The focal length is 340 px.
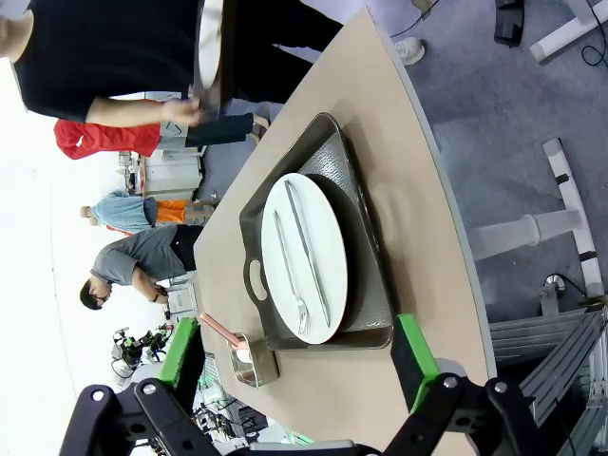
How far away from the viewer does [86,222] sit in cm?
371.1

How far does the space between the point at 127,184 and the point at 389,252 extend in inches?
169.22

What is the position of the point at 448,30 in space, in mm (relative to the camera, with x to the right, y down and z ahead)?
(566, -801, 1103)

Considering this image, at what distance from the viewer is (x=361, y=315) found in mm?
423

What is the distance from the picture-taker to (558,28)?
73.1cm

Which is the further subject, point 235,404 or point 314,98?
point 235,404

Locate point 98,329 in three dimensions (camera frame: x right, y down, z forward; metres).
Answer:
(-2.471, 1.129, 3.493)

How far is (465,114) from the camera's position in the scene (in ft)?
3.697

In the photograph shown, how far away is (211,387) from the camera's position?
7.302ft

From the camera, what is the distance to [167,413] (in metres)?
0.079

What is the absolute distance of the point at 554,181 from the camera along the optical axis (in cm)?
87.2

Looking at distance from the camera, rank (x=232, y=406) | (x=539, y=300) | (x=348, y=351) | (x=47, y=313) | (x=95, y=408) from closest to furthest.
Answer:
(x=95, y=408) → (x=348, y=351) → (x=539, y=300) → (x=232, y=406) → (x=47, y=313)

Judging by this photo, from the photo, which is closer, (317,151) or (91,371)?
(317,151)

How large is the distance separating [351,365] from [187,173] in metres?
4.178

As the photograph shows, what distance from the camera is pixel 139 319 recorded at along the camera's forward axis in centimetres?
378.5

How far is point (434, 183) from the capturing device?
31.2 centimetres

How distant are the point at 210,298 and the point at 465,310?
1.013 metres

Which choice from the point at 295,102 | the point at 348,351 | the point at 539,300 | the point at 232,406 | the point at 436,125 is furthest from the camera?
the point at 232,406

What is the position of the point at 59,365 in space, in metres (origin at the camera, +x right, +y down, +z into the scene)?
(-2.899, 1.541, 3.113)

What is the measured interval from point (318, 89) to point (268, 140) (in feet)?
0.610

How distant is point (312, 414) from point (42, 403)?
4209 mm

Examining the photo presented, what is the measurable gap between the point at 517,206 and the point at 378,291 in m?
0.887
